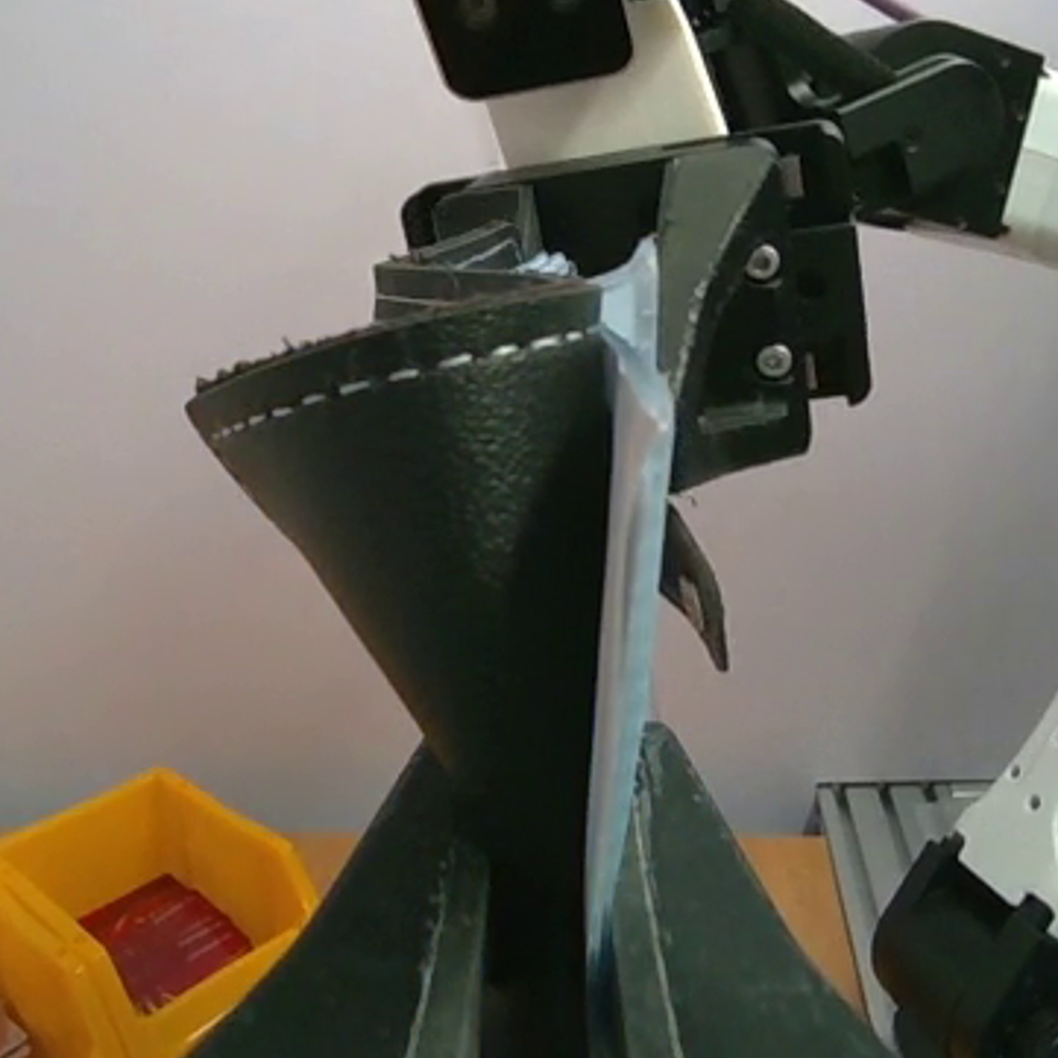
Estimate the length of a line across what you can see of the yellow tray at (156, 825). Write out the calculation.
True span ≈ 11.8 cm
Edges: (81, 959), (266, 829)
Apparent span = √((266 - 81)² + (959 - 829)²) = 226 px
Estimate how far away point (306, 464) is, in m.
0.076
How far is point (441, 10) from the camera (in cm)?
22.8
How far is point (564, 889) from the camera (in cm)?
7.7
